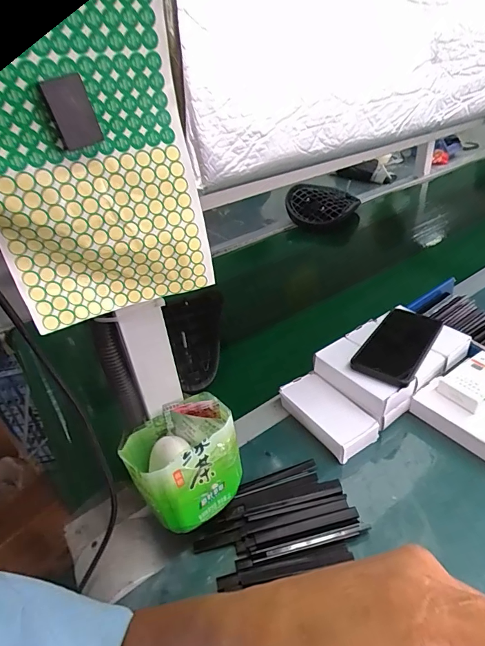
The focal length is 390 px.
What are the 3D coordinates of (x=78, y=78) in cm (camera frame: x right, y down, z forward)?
(-10.2, -15.2, 24.5)

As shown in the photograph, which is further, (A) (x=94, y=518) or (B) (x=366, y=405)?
(B) (x=366, y=405)

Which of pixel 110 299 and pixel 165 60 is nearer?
pixel 165 60

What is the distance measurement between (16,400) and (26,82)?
53.43 inches

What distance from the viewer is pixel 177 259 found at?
1.059ft

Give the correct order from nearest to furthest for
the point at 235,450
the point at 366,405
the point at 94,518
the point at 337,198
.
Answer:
1. the point at 235,450
2. the point at 94,518
3. the point at 366,405
4. the point at 337,198

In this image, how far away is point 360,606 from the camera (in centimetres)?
13.9

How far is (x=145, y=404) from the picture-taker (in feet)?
1.31

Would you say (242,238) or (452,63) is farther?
(242,238)

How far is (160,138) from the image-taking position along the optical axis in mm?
289

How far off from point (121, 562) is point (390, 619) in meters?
0.37

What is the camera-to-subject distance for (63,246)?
11.05 inches

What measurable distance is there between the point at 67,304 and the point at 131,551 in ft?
0.96

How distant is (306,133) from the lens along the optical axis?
1.298 ft

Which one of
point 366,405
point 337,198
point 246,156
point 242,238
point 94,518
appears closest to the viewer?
point 246,156

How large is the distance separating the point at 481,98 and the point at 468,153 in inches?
66.65

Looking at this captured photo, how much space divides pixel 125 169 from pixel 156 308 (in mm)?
120

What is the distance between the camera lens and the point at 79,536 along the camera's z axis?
1.458ft

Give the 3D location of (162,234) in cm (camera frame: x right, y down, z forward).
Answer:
(-6.2, -6.9, 30.9)

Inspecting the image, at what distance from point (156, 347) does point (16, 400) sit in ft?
4.02

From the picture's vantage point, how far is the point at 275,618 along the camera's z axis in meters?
0.15

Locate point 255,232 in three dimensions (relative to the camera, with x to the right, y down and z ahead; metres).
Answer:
(0.039, -0.276, 1.202)

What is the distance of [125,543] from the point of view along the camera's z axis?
431 mm
